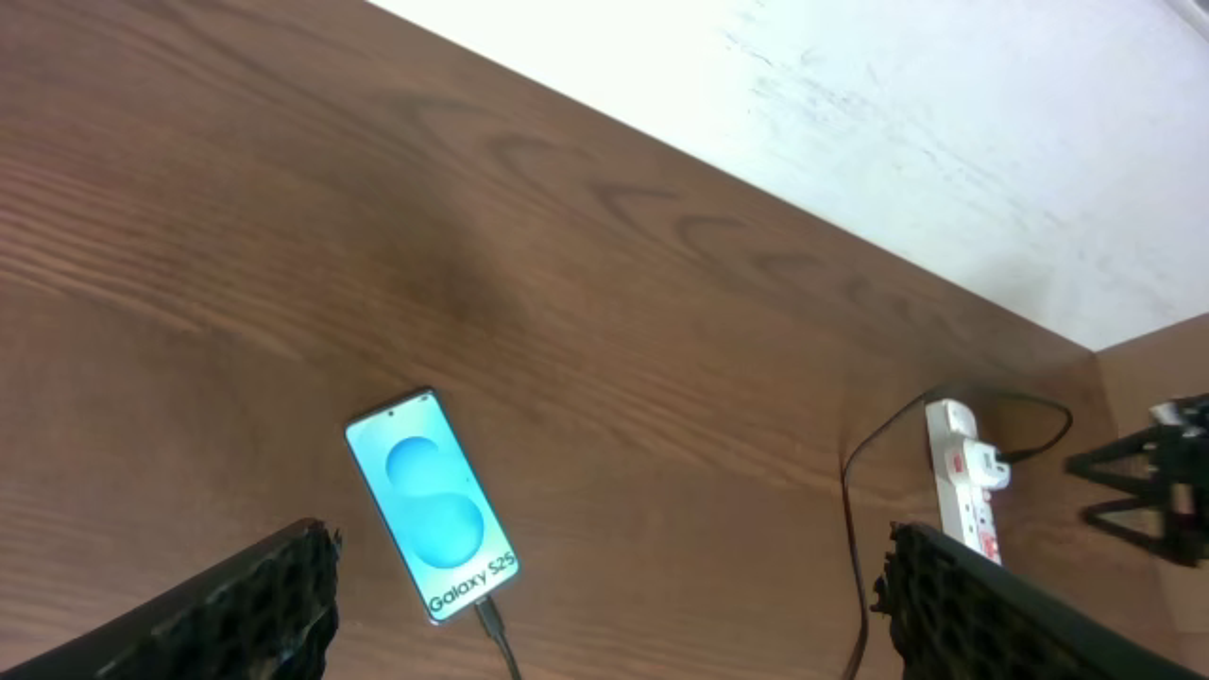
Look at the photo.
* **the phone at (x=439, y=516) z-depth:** 42 centimetres.
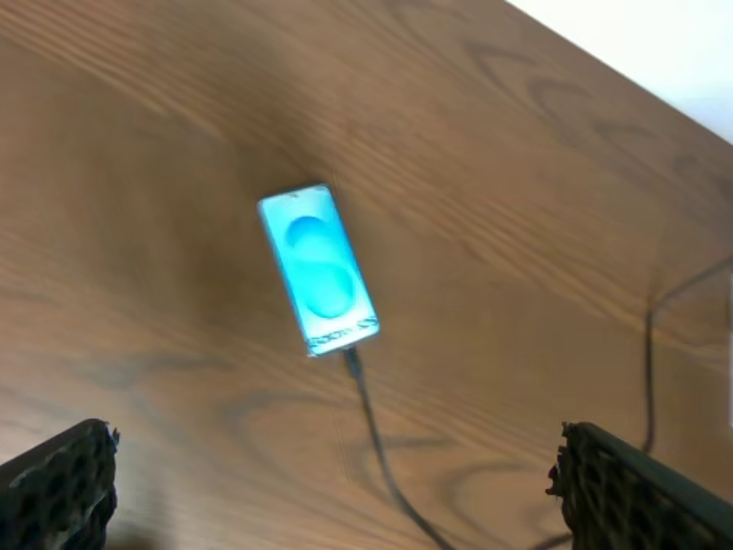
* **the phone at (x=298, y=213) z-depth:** 44 centimetres.
